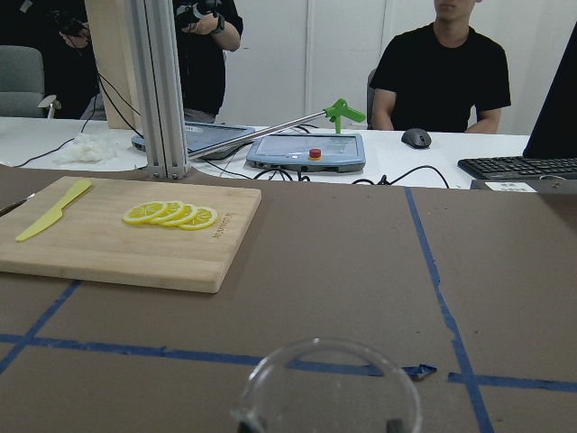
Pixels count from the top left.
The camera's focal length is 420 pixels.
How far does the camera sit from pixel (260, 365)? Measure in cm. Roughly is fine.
35 cm

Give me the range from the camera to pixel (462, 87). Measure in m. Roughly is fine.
1.59 m

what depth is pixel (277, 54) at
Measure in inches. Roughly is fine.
95 in

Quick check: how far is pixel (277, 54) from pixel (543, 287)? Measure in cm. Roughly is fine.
224 cm

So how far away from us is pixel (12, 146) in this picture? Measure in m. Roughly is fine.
1.18 m

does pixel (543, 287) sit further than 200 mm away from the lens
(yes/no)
yes

